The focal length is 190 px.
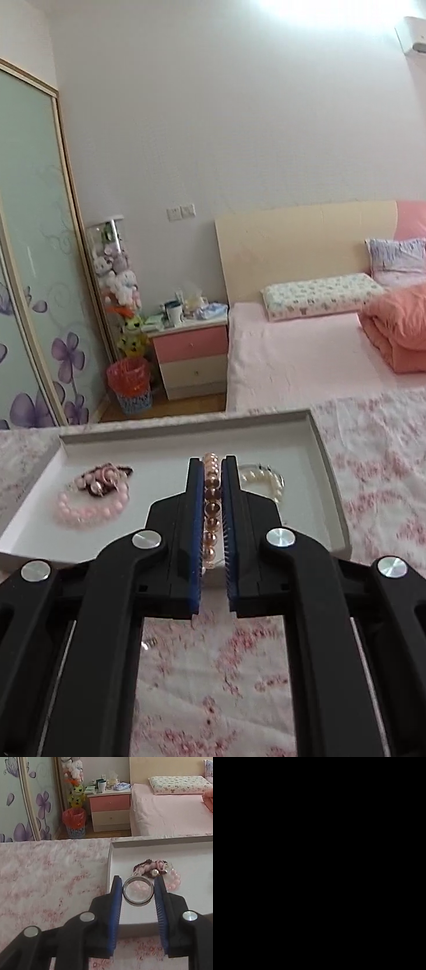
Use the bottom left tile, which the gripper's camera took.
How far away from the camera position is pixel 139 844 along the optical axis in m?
0.39

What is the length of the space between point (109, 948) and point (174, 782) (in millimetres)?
1961

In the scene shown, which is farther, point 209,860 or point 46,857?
point 46,857

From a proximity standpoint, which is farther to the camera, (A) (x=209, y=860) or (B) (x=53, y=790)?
(B) (x=53, y=790)

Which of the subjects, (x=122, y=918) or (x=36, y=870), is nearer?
(x=122, y=918)

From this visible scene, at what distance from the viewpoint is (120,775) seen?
6.828 ft

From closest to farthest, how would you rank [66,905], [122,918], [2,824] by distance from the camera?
1. [122,918]
2. [66,905]
3. [2,824]

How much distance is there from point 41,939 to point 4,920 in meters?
0.26

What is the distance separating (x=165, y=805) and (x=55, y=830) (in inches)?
49.82

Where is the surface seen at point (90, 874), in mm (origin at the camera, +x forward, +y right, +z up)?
(370, -31, -21)

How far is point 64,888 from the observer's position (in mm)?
341

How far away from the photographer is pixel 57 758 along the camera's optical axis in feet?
6.53

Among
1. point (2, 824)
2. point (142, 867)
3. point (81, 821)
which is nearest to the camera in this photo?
point (142, 867)

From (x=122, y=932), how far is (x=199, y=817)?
1.26 metres

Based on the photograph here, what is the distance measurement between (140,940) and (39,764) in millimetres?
1854

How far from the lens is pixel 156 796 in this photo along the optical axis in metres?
1.67

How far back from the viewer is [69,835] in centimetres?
207.9

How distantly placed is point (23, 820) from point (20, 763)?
1.528ft

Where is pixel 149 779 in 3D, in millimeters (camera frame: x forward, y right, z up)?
(1923, 470, 951)

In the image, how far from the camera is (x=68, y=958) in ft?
0.20

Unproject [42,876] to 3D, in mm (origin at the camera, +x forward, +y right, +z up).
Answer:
(376, -135, -29)

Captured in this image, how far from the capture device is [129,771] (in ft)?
6.70

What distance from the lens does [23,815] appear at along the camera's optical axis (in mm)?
1413
